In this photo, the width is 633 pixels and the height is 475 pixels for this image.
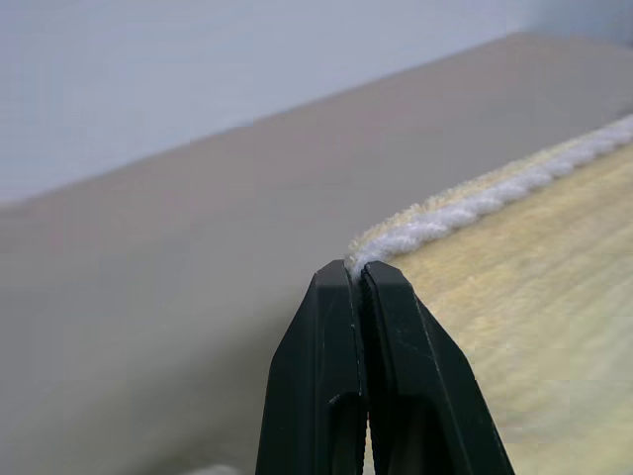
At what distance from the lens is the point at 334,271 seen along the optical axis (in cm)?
8.6

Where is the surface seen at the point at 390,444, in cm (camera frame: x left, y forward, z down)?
(-1.2, 6.4, 3.4)

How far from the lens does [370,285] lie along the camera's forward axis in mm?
79

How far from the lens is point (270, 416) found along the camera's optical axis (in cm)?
5.7

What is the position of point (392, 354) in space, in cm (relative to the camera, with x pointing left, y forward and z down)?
(-1.2, 6.4, 1.9)

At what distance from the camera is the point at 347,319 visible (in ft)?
0.228

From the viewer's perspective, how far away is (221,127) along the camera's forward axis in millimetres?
574

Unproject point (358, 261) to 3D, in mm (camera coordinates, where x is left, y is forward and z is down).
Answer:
(-10, 92, 5)

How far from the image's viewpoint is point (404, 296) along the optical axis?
3.00 inches

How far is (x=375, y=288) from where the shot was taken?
79mm

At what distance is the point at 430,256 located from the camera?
10.7 centimetres

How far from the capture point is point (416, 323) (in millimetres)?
70
